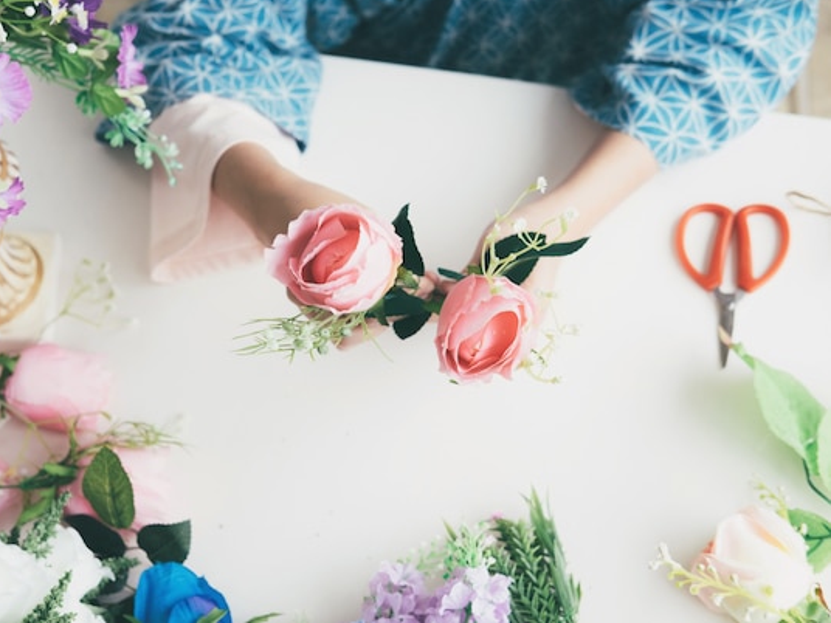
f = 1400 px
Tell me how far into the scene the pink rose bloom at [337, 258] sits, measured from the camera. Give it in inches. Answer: 37.7 in.
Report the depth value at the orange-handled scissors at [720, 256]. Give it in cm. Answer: 127.6 cm.
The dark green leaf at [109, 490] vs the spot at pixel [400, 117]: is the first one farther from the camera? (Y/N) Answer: N.
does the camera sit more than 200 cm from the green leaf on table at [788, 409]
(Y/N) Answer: N.
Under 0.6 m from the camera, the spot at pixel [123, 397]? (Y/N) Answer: N.
